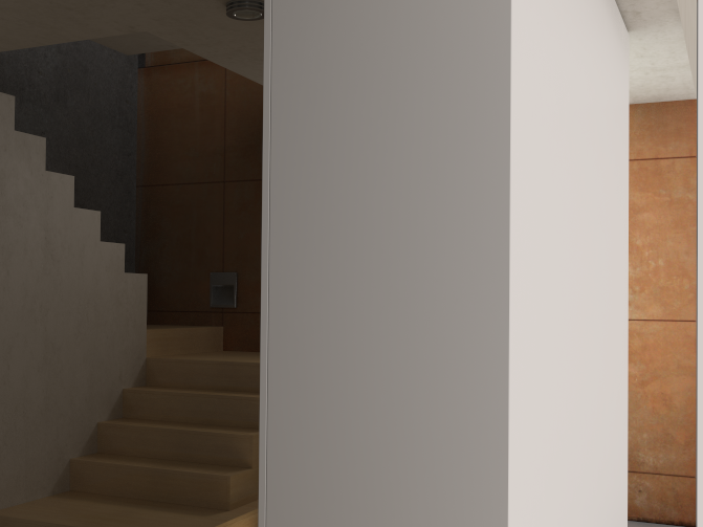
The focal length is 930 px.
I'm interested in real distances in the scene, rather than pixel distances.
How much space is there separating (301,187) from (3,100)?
3088 mm

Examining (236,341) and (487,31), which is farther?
(236,341)

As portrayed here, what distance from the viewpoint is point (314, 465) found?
85.6 inches

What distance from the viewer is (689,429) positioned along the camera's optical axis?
564 centimetres

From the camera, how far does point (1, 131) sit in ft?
15.4

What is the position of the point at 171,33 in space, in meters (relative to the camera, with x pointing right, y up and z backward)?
(-0.83, 1.06, -4.23)

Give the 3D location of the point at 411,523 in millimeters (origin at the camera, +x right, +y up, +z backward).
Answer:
(133, -581, -2082)

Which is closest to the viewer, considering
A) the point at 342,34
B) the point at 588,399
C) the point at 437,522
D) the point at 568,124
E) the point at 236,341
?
the point at 437,522

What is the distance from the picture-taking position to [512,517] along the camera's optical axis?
204cm

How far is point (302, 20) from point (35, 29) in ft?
7.82

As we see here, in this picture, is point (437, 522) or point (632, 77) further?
point (632, 77)

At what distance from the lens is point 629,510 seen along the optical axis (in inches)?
226

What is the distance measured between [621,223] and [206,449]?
2.55 m

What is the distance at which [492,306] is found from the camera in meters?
2.03

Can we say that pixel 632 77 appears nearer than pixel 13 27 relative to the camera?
No

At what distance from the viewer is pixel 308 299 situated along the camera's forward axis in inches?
86.5

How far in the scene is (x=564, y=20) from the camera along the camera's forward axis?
2.68 metres

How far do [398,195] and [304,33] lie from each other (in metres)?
0.47

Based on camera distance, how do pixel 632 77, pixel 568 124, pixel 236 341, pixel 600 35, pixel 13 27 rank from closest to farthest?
pixel 568 124 < pixel 600 35 < pixel 13 27 < pixel 632 77 < pixel 236 341

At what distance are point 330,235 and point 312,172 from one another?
0.16 metres

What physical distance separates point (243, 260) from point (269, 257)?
4587mm

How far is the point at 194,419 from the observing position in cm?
546

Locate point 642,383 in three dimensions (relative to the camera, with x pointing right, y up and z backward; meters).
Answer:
(1.75, -0.73, -5.74)
